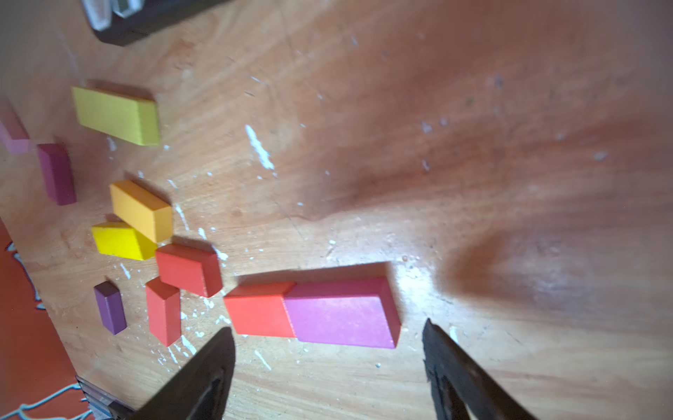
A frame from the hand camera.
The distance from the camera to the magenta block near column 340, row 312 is 4.9 in.
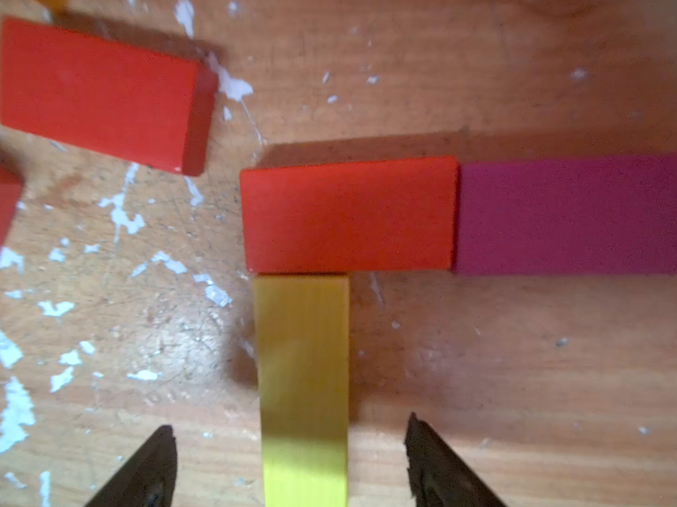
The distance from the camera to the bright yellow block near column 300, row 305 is 3.7 in.
